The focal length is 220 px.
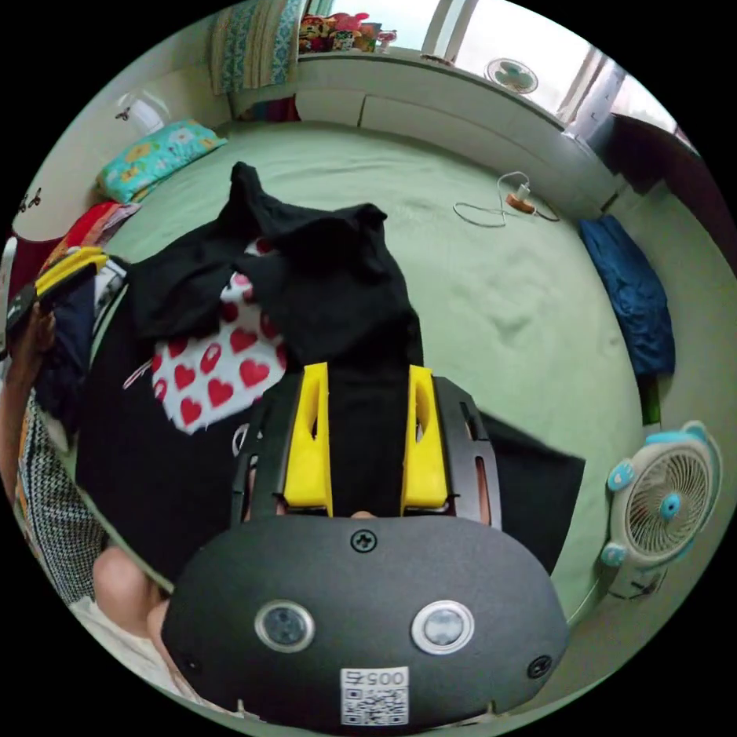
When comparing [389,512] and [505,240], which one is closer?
[389,512]

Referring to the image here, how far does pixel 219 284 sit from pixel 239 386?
0.14 meters

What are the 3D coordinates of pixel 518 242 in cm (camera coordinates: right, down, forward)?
(38.6, -32.7, 43.2)

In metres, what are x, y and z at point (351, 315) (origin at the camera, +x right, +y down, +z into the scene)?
(-0.019, -0.059, 0.241)

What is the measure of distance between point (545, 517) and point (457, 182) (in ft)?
2.86

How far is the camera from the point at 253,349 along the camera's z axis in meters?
0.24

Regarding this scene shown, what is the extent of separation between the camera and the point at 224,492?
175 mm

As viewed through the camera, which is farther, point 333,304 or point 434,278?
point 434,278

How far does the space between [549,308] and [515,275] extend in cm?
10.0

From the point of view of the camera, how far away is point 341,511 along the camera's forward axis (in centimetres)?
18.7

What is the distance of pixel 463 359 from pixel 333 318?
0.580 ft

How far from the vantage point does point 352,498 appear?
191 millimetres

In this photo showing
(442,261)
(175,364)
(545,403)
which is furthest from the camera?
(442,261)

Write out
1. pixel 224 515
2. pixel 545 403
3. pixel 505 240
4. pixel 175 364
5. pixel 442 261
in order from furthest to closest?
pixel 505 240 → pixel 442 261 → pixel 545 403 → pixel 175 364 → pixel 224 515

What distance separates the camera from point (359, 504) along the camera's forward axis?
18.9cm

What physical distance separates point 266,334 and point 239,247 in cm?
18.2

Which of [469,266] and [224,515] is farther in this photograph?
[469,266]

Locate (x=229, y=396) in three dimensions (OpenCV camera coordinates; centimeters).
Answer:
(-15.7, 3.1, 21.7)

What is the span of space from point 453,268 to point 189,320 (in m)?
0.42

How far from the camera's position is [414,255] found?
0.34 m

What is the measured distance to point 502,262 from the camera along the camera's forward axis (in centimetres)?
38.3

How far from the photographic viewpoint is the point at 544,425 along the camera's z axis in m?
0.26

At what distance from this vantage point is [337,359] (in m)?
0.23
